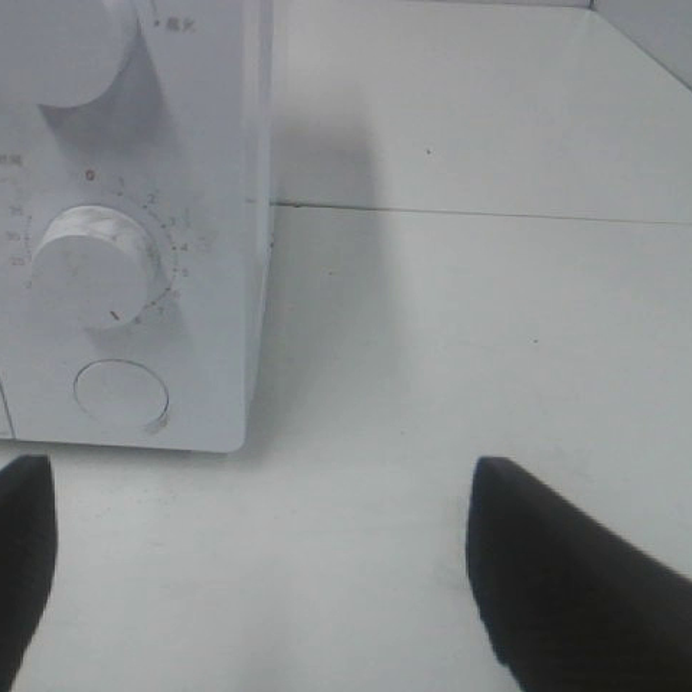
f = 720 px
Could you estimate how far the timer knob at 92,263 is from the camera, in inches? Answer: 8.6
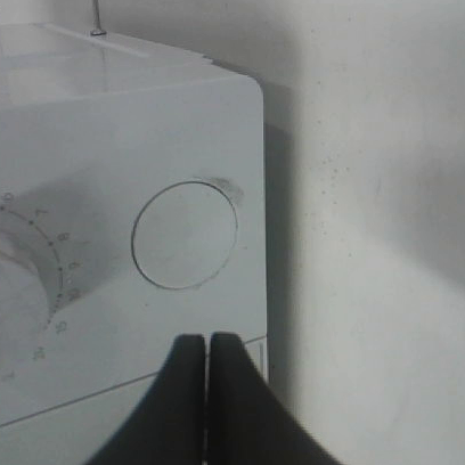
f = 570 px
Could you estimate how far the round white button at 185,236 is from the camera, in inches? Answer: 6.9
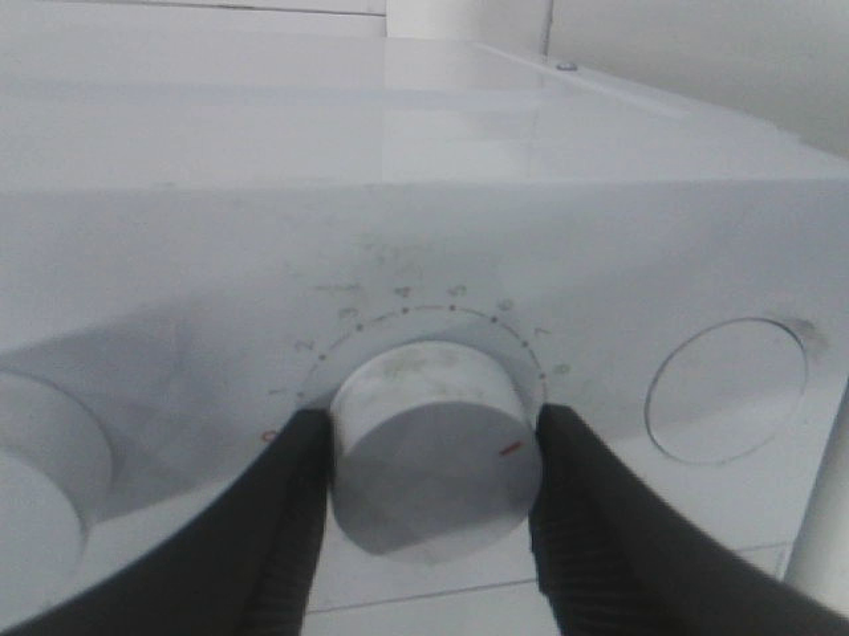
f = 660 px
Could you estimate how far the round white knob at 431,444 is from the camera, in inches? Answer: 4.1
